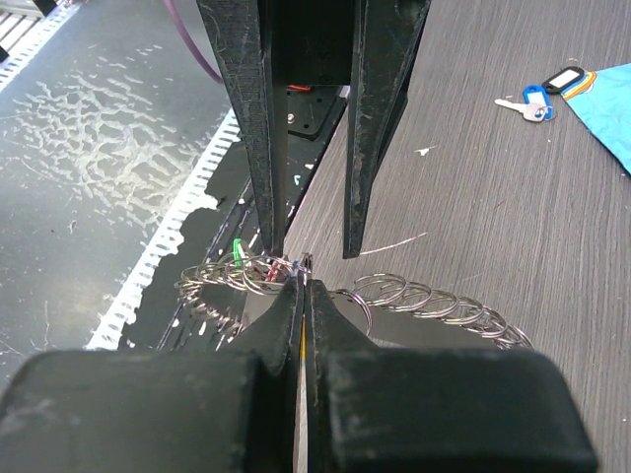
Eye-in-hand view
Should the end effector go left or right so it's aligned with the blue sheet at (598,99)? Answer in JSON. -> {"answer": "right"}
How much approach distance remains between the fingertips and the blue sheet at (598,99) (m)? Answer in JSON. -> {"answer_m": 0.295}
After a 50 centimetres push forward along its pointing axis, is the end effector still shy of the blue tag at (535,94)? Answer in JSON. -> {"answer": false}
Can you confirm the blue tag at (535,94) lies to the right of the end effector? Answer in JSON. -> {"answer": true}
